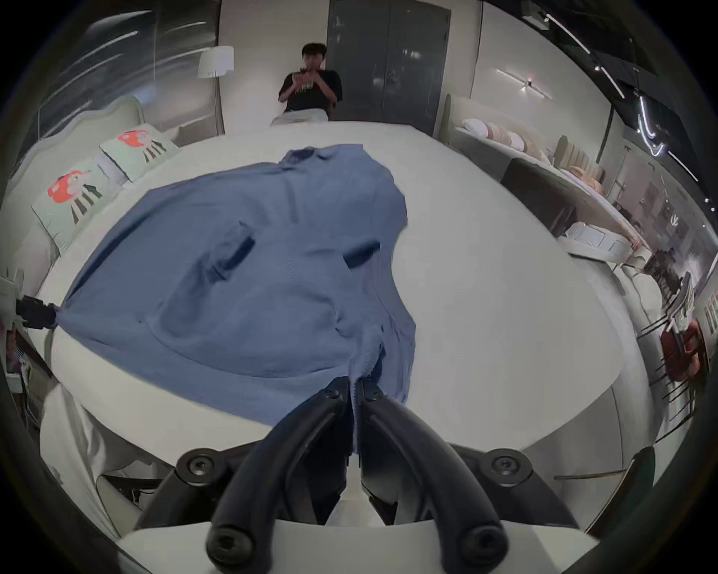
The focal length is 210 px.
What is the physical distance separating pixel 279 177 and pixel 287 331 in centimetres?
29.9

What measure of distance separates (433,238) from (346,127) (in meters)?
0.93

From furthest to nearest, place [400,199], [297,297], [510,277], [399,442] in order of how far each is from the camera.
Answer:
[400,199] → [510,277] → [297,297] → [399,442]

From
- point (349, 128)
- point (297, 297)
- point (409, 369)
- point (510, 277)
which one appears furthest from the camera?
point (349, 128)

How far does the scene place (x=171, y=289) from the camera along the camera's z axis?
0.17 m

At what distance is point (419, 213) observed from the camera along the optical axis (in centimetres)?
28.5

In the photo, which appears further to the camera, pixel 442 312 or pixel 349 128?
pixel 349 128

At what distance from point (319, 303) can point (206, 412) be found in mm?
132

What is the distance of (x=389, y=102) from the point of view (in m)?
1.98

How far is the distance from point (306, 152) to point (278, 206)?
206 mm

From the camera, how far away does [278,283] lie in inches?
7.29

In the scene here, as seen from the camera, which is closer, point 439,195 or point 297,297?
point 297,297

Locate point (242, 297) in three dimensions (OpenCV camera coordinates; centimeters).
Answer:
(-10.6, 0.9, 17.5)

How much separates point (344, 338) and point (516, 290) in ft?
0.67

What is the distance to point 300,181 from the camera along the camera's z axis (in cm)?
32.1

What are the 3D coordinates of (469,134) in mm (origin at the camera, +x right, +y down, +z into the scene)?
(1205, -1688, 1724)

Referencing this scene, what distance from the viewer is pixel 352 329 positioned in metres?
0.16

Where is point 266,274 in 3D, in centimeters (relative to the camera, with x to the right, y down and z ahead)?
(-8.8, -1.4, 19.0)

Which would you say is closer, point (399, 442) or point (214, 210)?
point (399, 442)

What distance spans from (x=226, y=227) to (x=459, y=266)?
292 millimetres

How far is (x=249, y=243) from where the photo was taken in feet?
0.71

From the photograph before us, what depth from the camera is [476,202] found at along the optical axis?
1.121ft

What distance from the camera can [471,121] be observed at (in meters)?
1.80
